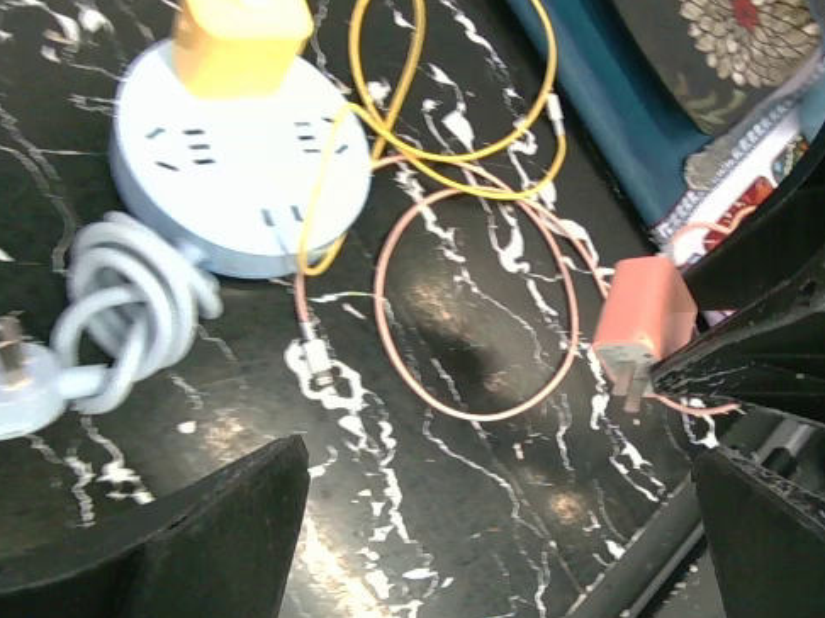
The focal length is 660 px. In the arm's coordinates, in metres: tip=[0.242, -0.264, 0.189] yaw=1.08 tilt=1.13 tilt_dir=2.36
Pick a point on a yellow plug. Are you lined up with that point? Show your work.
Yellow plug: at (245, 22)
Going straight down, the gripper lands at: (303, 476)
Gap right in the image ≈ -0.052 m
Gap up in the image ≈ 0.158 m
Image right, in the arm's axes = (cos(yaw), sin(yaw)) = (cos(1.08), sin(1.08)) = (0.471, 0.882)
Image up, in the arm's axes = (-sin(yaw), cos(yaw)) = (-0.882, 0.471)
Move = gap right × image right + gap up × image up = -0.052 × (0.471, 0.882) + 0.158 × (-0.882, 0.471) = (-0.164, 0.029) m
New position = tip + move = (0.242, -0.264) + (-0.164, 0.029) = (0.078, -0.235) m
Length of the move = √((-0.164)² + 0.029²) = 0.167 m
Lined up (within 0.02 m)? 0.167 ≥ 0.02, so no
